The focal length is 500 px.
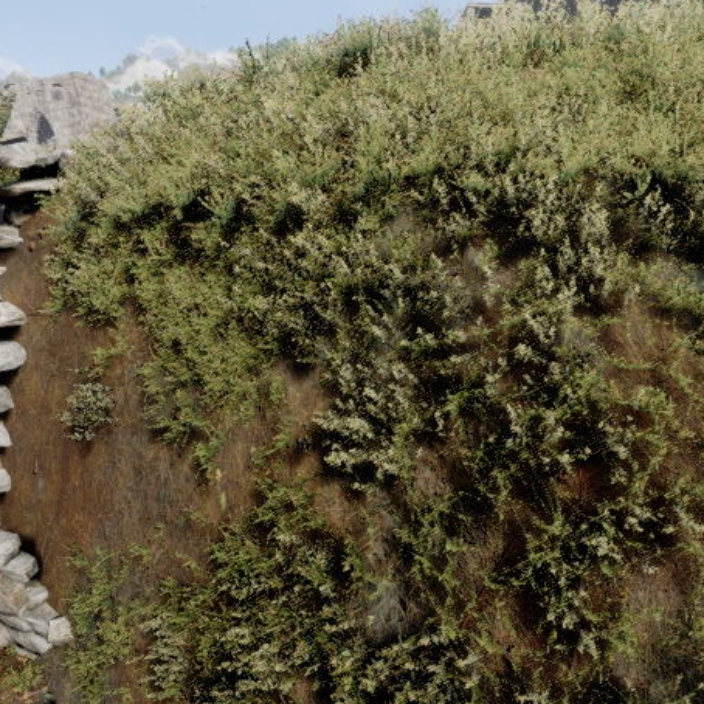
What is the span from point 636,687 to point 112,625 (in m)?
2.36

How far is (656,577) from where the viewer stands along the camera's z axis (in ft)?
4.78

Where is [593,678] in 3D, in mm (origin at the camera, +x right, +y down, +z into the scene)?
(746, 1008, 1422)

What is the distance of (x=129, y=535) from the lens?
263cm

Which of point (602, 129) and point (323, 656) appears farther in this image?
point (602, 129)

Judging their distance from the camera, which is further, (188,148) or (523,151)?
(188,148)

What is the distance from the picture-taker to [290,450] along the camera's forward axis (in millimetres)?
2141

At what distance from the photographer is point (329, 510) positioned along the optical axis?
1.96 m

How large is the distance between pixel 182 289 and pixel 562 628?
2272 mm

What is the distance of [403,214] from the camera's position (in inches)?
88.3

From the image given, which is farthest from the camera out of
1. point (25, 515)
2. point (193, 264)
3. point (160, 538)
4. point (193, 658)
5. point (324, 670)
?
point (25, 515)

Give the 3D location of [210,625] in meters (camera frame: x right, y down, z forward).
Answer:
(-0.56, 1.09, 1.97)

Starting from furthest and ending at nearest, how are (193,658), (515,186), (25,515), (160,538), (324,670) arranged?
(25,515) → (160,538) → (193,658) → (515,186) → (324,670)

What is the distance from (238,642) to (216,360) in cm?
122

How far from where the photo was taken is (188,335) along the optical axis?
2.63 metres

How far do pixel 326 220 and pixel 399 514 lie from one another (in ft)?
4.31

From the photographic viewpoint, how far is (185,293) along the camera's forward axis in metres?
2.53

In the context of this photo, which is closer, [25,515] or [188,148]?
[188,148]

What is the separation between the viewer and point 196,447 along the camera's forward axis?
2279 millimetres

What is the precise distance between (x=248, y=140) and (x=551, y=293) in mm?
1651

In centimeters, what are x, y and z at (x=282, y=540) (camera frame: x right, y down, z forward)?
(-26, 72, 189)

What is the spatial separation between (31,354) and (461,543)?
118 inches

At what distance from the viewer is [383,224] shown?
2.26 metres
